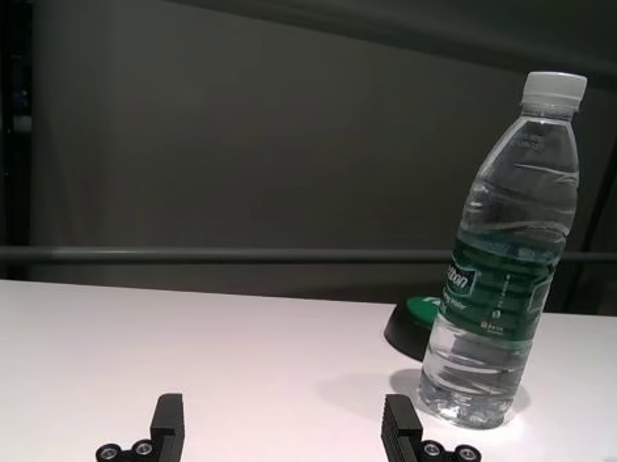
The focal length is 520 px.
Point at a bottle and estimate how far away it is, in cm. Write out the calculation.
Pixel: (504, 272)
Edges: (450, 419), (564, 75)
Apparent size = √((564 − 450)² + (419 − 75)²) = 362 px
True size ≈ 20.9 cm
Distance from the camera = focal length × true size / apparent size = 520 × 20.9 / 362 = 30.0 cm
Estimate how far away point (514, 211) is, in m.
0.28
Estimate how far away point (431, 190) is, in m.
1.05
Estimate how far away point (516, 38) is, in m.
1.03
